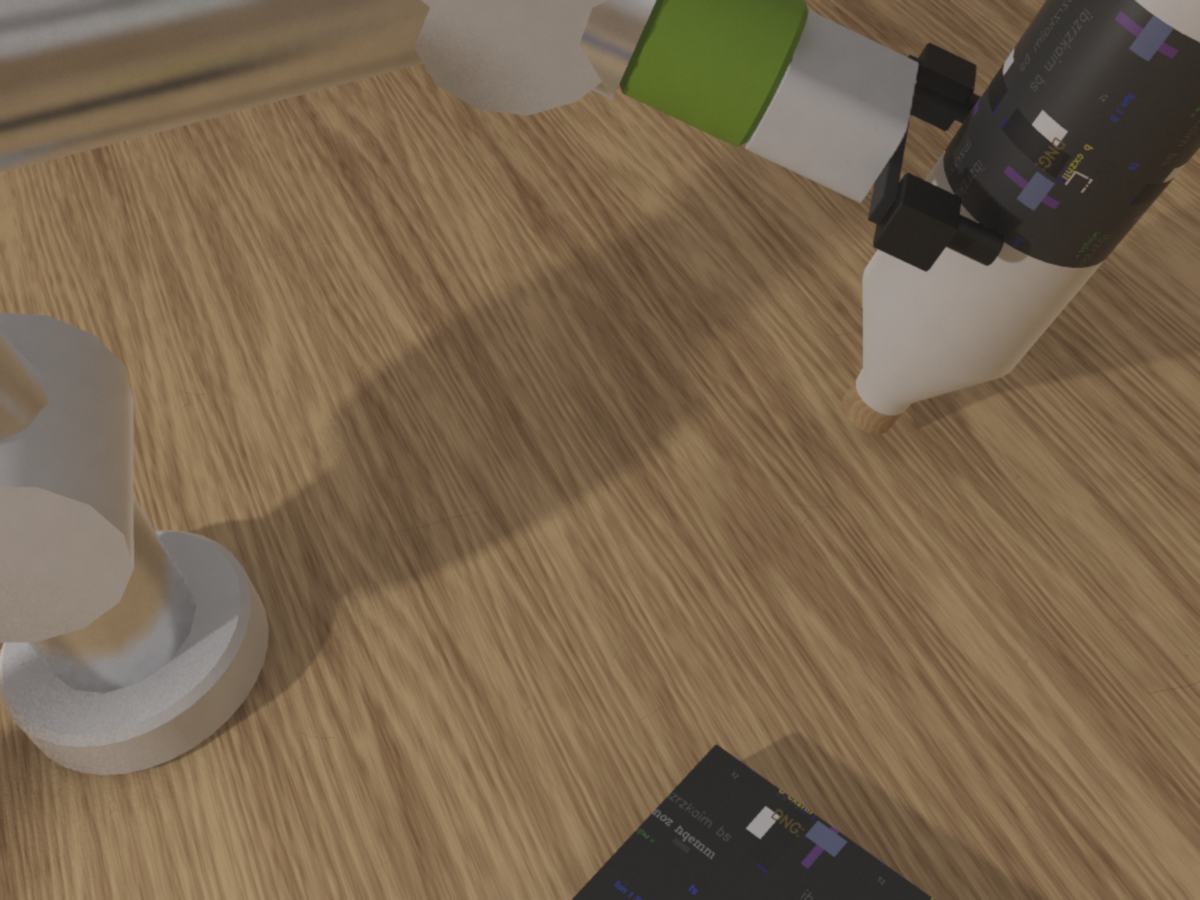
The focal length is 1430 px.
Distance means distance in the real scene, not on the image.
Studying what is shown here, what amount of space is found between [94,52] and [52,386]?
16.2 centimetres

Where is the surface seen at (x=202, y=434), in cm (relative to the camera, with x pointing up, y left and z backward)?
(0.9, 24.0, -86.6)

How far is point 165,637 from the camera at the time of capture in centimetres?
70.2

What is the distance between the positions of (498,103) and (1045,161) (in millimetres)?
233

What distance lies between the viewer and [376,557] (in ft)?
2.553

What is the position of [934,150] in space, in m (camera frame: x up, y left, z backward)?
(0.195, -0.217, -0.932)

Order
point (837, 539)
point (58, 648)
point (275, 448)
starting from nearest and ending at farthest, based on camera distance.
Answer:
point (58, 648)
point (837, 539)
point (275, 448)

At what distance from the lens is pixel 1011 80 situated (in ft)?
1.977

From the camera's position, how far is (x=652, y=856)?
608mm

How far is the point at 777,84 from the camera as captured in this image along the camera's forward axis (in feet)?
2.011

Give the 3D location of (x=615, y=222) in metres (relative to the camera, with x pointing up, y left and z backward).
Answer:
(0.149, -0.010, -0.937)

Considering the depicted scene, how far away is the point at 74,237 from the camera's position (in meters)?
1.026

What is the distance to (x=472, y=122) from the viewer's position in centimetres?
104.1

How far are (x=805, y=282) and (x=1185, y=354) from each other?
21.9 cm

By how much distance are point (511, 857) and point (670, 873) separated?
3.27 inches

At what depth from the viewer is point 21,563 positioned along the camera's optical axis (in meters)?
0.605

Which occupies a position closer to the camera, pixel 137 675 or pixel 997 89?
pixel 997 89

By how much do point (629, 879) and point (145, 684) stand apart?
10.36 inches

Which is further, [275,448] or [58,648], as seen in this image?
[275,448]

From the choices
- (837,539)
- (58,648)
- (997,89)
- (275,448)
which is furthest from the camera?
(275,448)

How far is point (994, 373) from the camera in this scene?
2.248ft

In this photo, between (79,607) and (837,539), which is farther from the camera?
(837,539)

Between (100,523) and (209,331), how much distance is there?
35.1 cm
